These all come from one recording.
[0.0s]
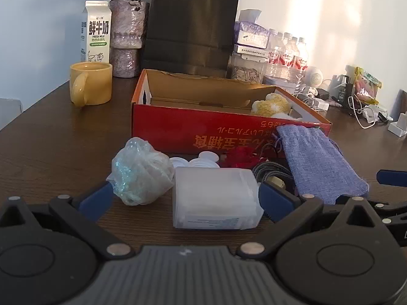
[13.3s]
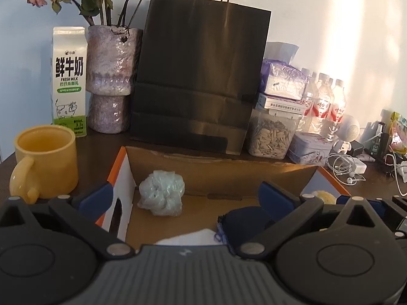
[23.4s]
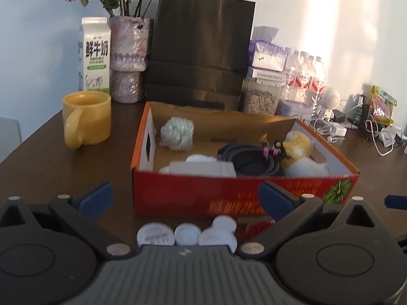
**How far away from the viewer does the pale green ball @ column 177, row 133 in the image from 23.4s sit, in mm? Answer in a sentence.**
The camera is 400 mm from the pale green ball @ column 177, row 133 in the image from 23.4s.

